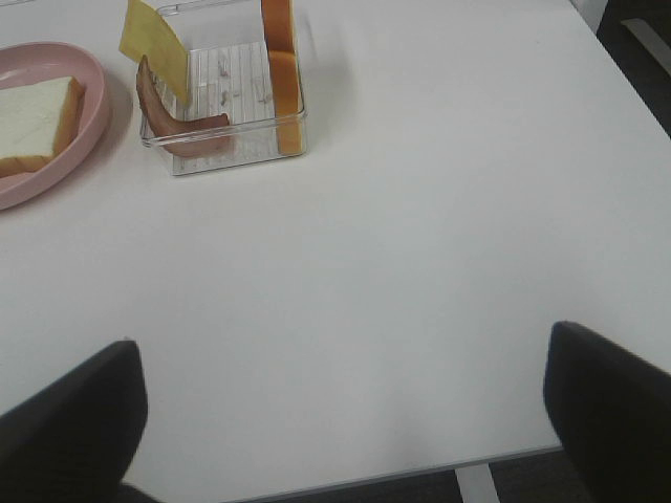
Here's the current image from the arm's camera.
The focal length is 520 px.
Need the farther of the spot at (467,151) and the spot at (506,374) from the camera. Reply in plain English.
As for the spot at (467,151) and the spot at (506,374), the farther away is the spot at (467,151).
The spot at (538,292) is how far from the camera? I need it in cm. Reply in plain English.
The spot at (538,292) is at a depth of 35.7 centimetres.
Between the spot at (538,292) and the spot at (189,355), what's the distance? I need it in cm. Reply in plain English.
Straight-line distance, the spot at (538,292) to the spot at (189,355): 24.0 centimetres.
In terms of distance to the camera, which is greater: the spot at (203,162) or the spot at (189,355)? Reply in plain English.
Depth comparison of the spot at (203,162) and the spot at (189,355): the farther is the spot at (203,162).
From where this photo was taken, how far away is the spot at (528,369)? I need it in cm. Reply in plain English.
The camera is separated from the spot at (528,369) by 32.8 centimetres.
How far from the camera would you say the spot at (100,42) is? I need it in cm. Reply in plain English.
The distance from the camera to the spot at (100,42) is 57.6 centimetres.
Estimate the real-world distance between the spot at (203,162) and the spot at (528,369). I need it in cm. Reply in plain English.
The direct distance between the spot at (203,162) and the spot at (528,369) works out to 29.6 centimetres.
